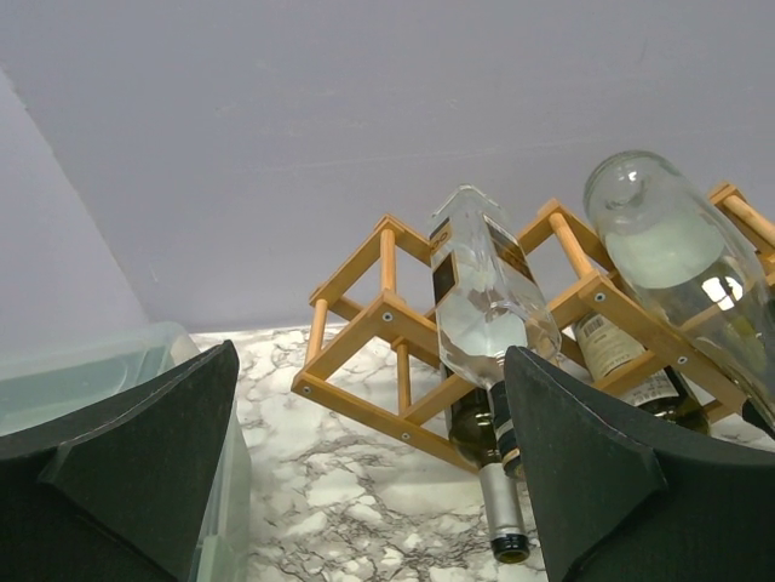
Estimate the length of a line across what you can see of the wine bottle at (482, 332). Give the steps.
Physical size ≈ 8.3 cm
Endpoints: (440, 352), (545, 304)
Size in the image = √((545 - 440)² + (352 - 304)²) = 115 px
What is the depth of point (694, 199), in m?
0.376
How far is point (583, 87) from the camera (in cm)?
49.8
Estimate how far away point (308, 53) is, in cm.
48.6
